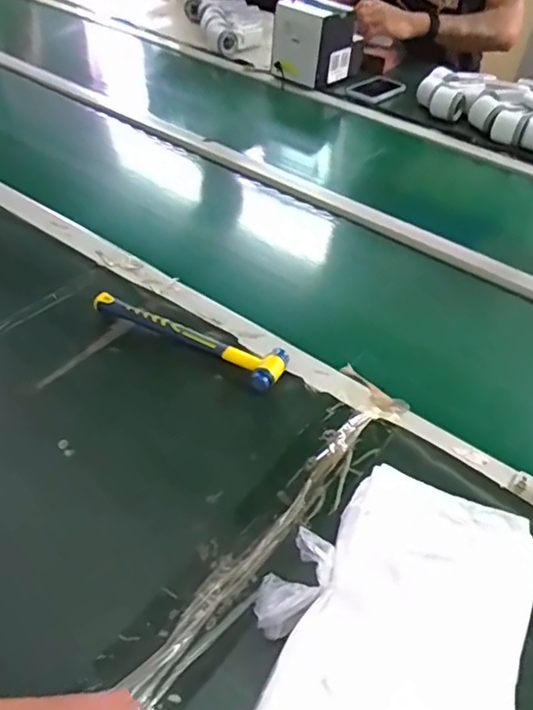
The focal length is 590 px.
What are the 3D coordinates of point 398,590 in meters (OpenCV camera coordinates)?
(0.099, 0.177, 0.434)

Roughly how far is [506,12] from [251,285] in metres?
1.351

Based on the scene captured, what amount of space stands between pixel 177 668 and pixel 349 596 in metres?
0.140

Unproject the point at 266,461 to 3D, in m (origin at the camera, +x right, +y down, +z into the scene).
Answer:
(0.001, 0.108, 0.587)

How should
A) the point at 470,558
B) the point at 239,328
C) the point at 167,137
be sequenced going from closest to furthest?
the point at 470,558, the point at 239,328, the point at 167,137

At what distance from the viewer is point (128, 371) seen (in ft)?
2.186

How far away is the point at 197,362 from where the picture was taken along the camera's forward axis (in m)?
0.662

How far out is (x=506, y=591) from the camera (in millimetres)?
438

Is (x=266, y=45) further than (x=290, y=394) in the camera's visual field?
Yes

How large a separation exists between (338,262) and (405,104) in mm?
1068

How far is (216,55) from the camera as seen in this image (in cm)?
139.6

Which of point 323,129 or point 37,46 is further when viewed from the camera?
point 37,46

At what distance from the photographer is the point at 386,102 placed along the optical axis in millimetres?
1262

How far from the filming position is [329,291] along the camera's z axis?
90.56 inches

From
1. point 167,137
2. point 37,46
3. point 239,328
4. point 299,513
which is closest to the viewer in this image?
point 299,513

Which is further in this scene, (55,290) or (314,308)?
(314,308)

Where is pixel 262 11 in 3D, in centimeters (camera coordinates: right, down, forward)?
(-1.1, -89.3, 154.0)

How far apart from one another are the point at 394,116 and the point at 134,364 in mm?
881

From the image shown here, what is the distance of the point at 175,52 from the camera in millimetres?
1481

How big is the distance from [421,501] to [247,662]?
0.186 m

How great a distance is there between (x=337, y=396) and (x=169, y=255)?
1.483m

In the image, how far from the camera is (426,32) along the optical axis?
1.384 meters

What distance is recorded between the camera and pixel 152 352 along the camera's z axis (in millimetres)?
681
